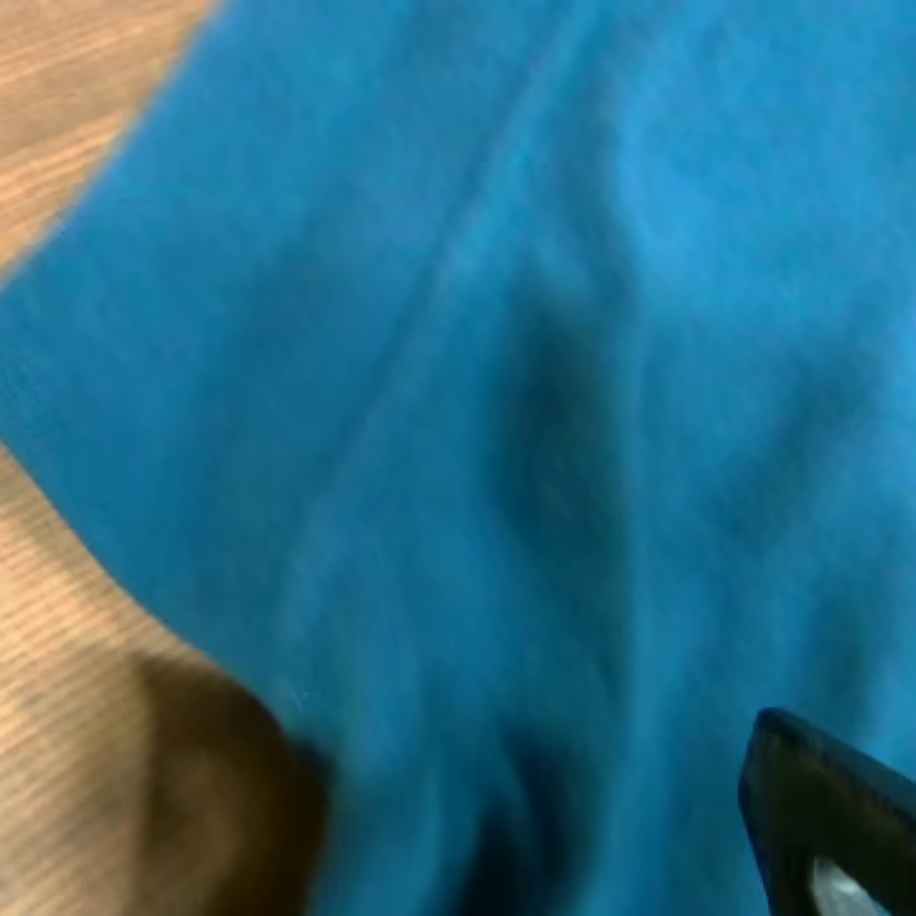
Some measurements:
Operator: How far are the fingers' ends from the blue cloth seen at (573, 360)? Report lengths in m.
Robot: 0.085
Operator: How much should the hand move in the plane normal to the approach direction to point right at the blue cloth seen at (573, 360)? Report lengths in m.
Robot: 0.038 right, 0.022 up
